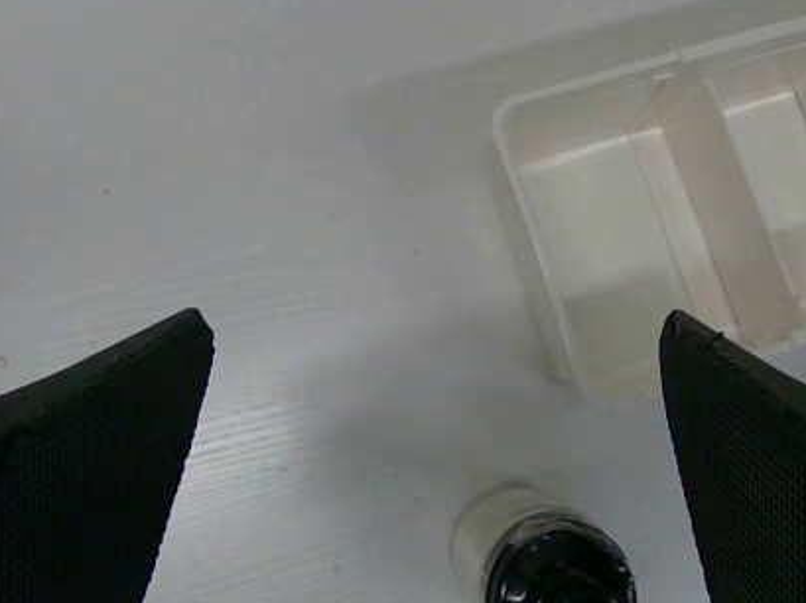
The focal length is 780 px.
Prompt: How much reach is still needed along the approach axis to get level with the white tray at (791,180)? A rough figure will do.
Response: Moving straight along its axis, the tool tip reaches the level of the white tray at (791,180) after 9 in.

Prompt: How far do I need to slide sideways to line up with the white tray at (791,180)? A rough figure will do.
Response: Measured left/right from the fingertips, the white tray at (791,180) sits 8 in right.

